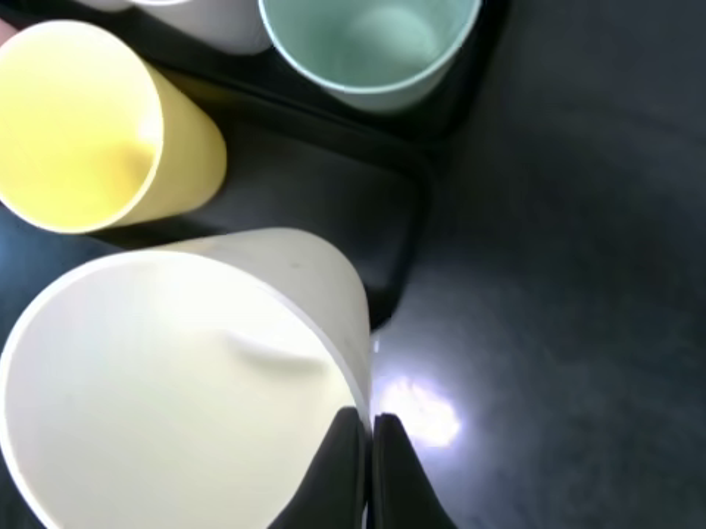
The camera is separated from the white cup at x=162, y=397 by 13.6 cm.
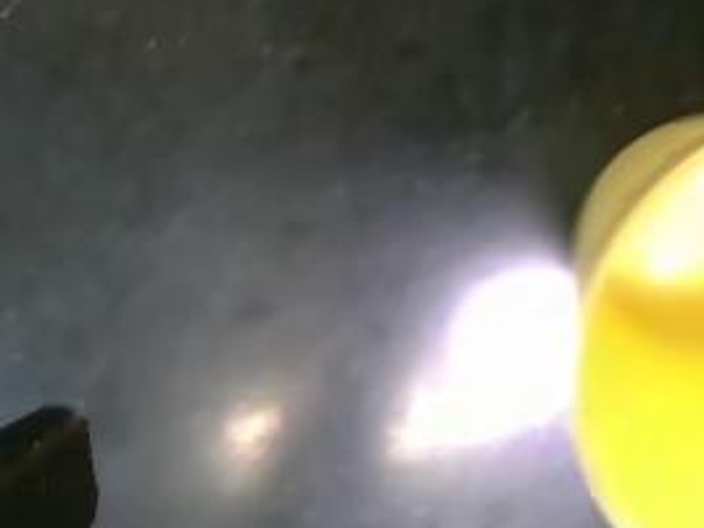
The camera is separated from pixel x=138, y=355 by 22.2 cm.
